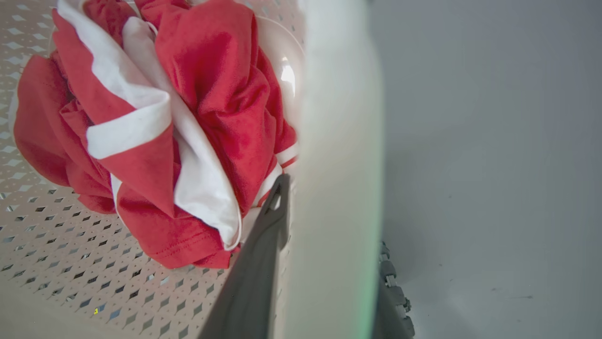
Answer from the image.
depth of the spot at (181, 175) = 0.154 meters
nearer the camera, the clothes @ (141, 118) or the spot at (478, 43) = the clothes @ (141, 118)
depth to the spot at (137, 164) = 0.137 meters
